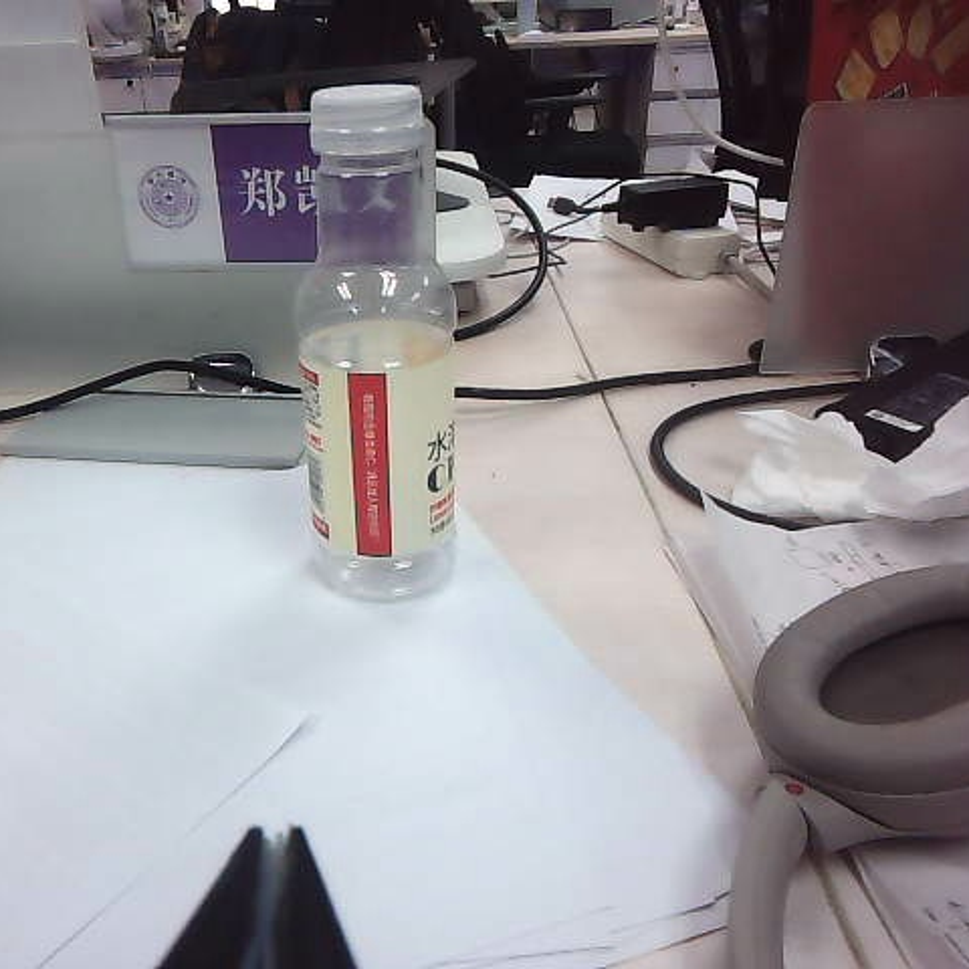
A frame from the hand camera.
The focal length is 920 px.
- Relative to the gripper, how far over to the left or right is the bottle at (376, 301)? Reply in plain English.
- In the left-right direction, the bottle at (376, 301) is displaced from the claw by 1.0 cm right.
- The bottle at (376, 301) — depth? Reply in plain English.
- The bottle at (376, 301) appears at a camera distance of 34.0 cm.
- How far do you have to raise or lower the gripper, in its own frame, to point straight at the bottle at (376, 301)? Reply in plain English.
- The up/down move of the end effector in its own frame that lines it up with the bottle at (376, 301) is 3.9 cm down.
